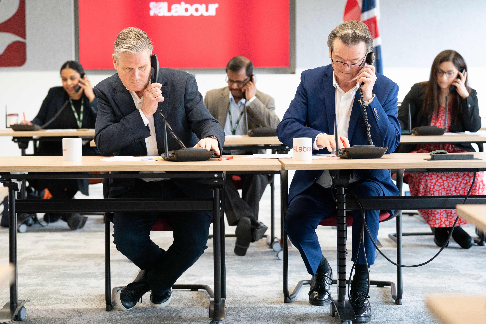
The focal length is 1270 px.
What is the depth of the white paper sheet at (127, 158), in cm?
519.0
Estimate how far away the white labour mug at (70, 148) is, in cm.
519.0
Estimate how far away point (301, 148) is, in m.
5.14
